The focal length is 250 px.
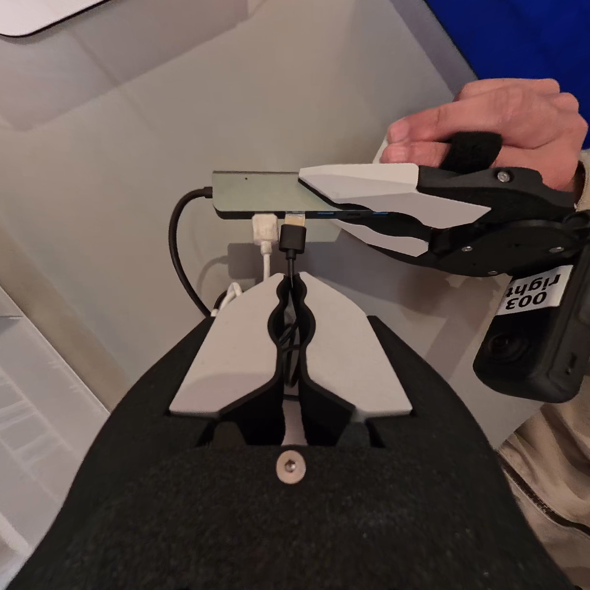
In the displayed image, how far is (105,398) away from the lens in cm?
19.9

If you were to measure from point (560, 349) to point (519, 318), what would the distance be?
28mm

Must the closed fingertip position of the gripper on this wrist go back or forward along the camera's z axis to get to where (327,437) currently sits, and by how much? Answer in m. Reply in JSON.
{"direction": "forward", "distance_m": 0.072}

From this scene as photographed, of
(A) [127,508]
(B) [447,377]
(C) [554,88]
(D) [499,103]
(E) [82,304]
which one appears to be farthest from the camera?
(B) [447,377]

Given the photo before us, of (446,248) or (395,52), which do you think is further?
(395,52)

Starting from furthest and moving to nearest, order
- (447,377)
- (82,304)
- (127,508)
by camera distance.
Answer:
(447,377) > (82,304) > (127,508)

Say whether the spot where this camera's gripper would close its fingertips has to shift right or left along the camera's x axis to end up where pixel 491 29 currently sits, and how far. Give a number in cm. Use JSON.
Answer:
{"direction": "right", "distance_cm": 17.4}

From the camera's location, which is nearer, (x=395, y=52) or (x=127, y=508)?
(x=127, y=508)

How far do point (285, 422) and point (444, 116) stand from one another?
0.782 feet

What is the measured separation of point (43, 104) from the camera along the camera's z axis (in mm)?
200

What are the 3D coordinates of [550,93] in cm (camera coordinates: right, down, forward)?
(14.5, -11.4, 14.0)

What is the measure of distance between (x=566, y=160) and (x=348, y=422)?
18.0cm

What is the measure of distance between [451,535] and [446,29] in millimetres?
384

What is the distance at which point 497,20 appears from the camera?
0.211m

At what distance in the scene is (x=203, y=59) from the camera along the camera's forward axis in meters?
0.216

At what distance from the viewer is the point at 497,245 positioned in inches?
5.78

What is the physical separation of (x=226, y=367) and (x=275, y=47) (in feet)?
0.946

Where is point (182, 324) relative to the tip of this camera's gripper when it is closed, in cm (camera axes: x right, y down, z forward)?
(-9.3, 3.5, 6.5)

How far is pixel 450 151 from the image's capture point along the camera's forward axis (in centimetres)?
12.5

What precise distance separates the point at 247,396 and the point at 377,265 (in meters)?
0.195

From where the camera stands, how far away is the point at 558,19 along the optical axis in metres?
0.183

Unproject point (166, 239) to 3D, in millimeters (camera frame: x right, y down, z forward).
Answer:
(-108, -47, 209)

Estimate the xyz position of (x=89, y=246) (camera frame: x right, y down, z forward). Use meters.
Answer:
(-0.167, -0.039, 0.201)

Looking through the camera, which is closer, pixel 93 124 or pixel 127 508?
pixel 127 508

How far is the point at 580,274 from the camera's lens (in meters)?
0.134

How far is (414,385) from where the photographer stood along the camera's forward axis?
6.9cm

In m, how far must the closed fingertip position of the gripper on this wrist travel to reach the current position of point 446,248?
0.110
